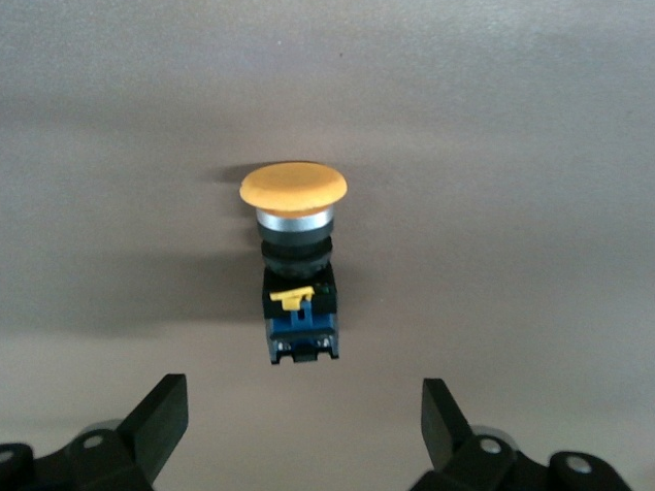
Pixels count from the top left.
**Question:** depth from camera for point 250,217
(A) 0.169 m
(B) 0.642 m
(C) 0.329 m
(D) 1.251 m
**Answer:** (A) 0.169 m

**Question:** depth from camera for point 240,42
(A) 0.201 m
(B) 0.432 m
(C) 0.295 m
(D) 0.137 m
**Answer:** (D) 0.137 m

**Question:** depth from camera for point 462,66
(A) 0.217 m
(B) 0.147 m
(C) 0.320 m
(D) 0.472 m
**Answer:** (B) 0.147 m

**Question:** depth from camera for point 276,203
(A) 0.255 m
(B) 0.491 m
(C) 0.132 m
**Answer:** (C) 0.132 m

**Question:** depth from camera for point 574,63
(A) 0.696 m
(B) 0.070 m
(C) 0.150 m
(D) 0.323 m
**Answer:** (C) 0.150 m

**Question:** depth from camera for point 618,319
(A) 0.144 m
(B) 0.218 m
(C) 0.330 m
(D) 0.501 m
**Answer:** (B) 0.218 m

